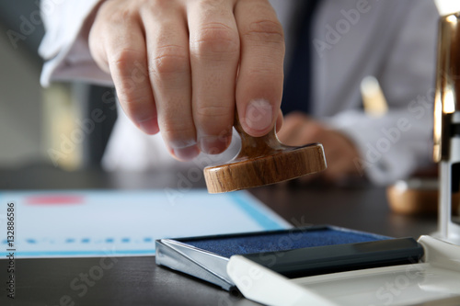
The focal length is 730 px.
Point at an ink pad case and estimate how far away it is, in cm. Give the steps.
Position in the image: (286, 252)
Opposite edges: (155, 255), (422, 248)
Apparent size = √((422 − 155)² + (255 − 248)²) = 267 px
Physical size ≈ 10.8 cm
Depth = focal length × physical size / apparent size = 730 × 10.8 / 267 = 29.5 cm
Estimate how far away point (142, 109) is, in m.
0.331
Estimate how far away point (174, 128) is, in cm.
32.5
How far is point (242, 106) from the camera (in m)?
0.310
